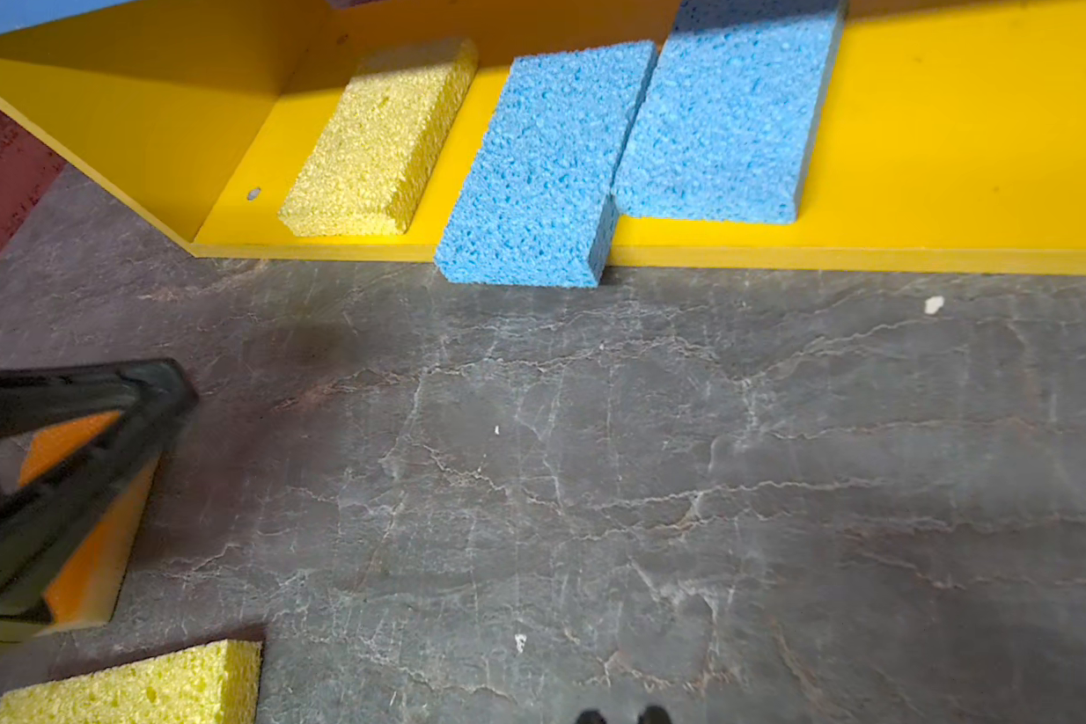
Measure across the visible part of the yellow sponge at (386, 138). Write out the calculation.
True span ≈ 12.2 cm
Edge pixels: (336, 234), (438, 42)
Span in pixels = √((438 − 336)² + (234 − 42)²) = 217 px
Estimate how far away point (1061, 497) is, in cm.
17.3
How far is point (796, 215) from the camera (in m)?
0.223
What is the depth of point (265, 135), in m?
0.386
